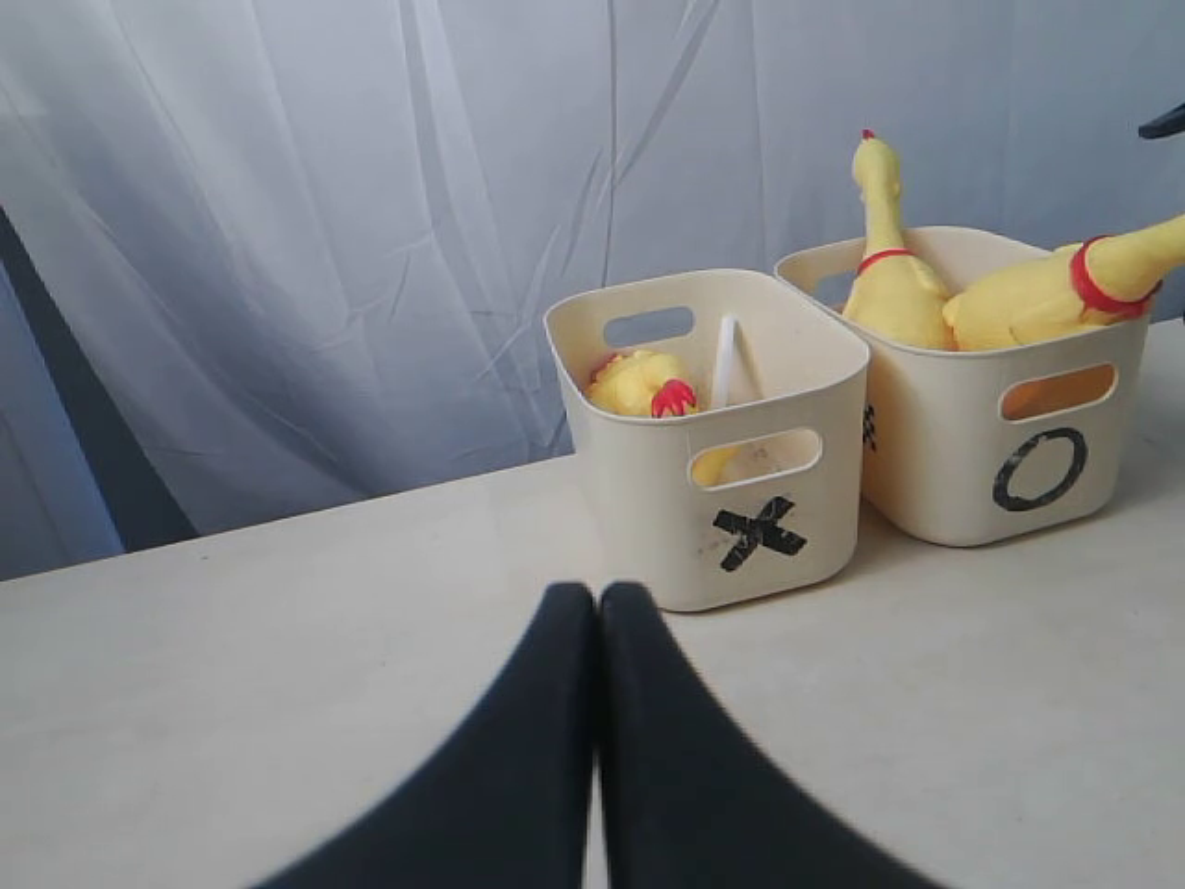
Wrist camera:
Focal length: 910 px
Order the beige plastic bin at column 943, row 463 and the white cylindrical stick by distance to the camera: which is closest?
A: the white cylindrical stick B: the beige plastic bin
B
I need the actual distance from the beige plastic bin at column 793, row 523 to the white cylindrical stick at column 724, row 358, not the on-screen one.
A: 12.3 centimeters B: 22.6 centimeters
B
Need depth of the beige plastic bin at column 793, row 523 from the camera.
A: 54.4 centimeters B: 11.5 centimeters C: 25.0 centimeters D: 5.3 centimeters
A
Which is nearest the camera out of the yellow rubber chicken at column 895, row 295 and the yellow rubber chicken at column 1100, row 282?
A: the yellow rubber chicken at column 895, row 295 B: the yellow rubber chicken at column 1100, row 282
B
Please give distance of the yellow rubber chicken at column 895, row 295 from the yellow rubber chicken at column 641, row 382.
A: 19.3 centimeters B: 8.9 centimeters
A
